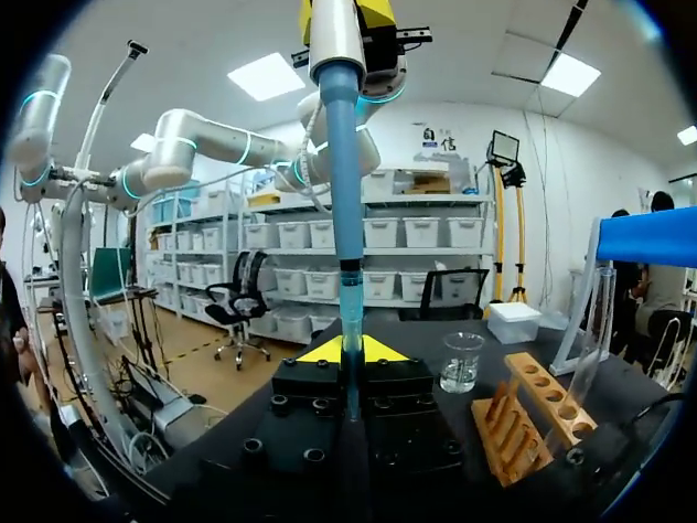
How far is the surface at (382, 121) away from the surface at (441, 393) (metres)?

Approximately 2.63 metres

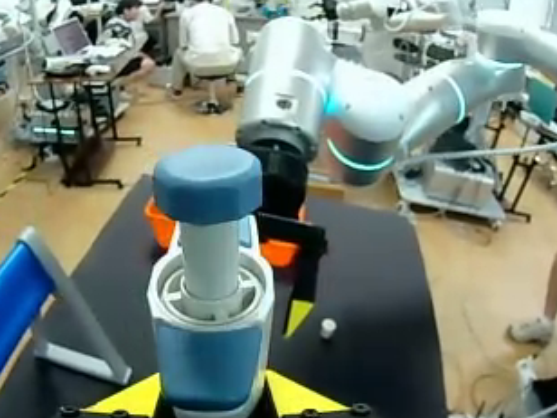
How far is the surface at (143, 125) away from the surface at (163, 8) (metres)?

Approximately 2.12 metres

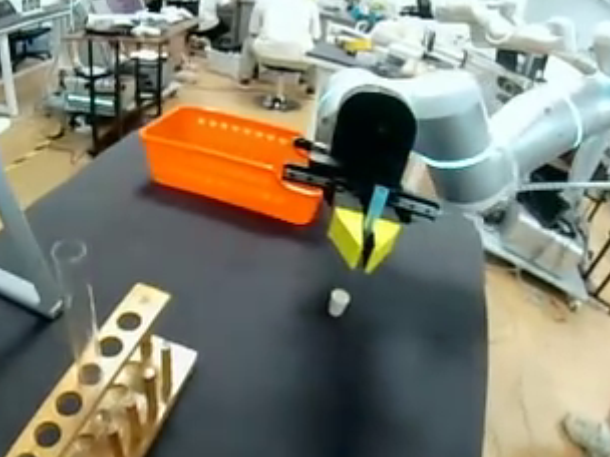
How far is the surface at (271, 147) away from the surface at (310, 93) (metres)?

Approximately 3.11 metres

